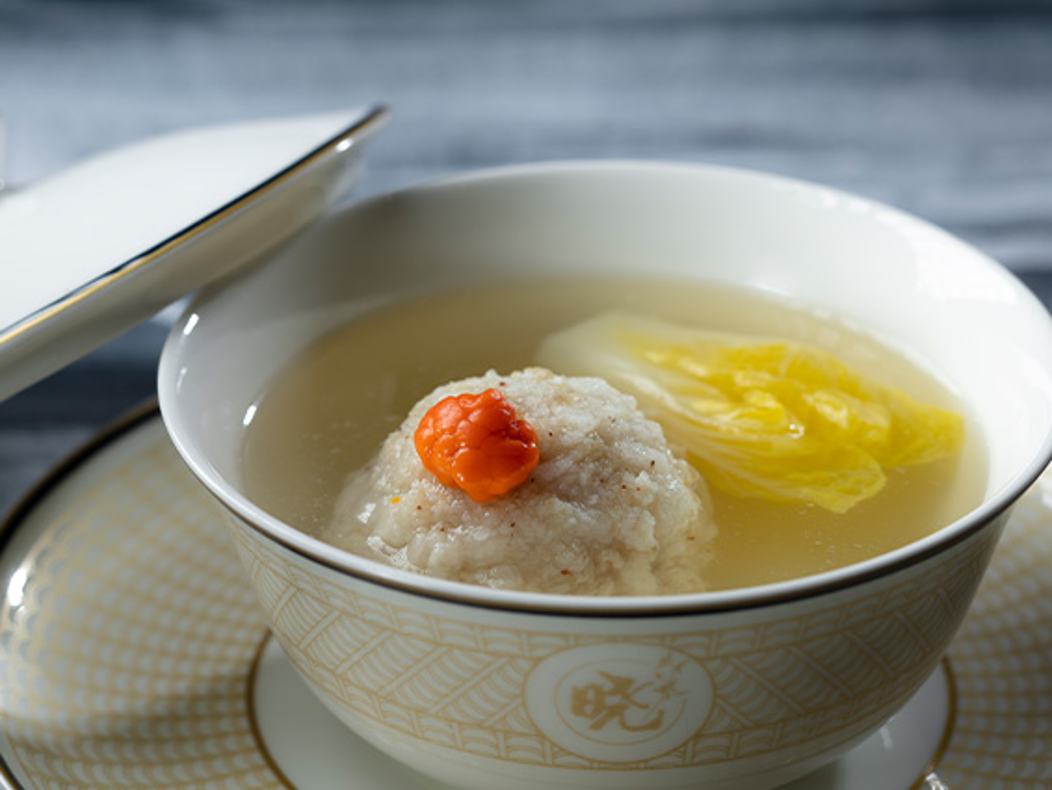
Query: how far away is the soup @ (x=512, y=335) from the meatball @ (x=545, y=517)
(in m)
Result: Around 0.074 m
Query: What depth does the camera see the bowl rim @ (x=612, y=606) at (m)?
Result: Around 0.225 m
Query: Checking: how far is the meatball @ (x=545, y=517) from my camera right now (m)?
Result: Around 0.254 m
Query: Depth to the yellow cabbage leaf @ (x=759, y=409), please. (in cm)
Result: Around 30.0 cm
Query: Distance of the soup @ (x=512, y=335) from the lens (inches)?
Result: Around 12.8 in
